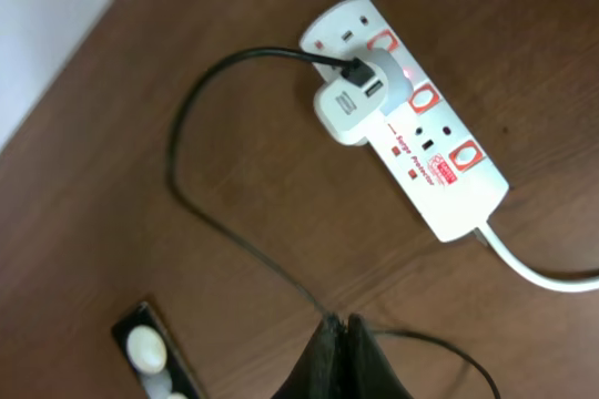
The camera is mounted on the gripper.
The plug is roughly 46 millimeters across.
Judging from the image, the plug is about 67 millimeters long.
